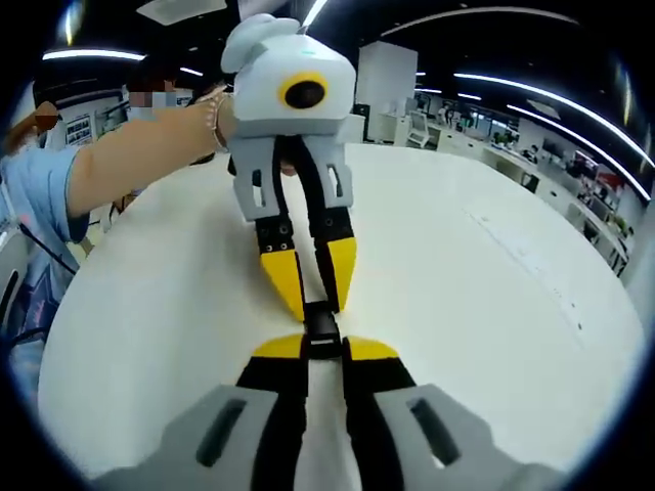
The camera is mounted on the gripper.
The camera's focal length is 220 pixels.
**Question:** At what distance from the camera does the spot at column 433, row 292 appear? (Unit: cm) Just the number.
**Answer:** 15

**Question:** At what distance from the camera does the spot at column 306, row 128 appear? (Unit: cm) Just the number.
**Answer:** 11

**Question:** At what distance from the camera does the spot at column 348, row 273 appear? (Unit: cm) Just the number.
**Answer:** 12

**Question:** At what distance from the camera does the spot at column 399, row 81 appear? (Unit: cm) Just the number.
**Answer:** 345

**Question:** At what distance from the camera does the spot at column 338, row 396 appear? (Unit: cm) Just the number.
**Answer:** 9

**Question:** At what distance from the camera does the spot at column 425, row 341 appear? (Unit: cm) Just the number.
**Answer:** 11

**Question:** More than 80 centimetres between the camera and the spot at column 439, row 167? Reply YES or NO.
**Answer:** NO

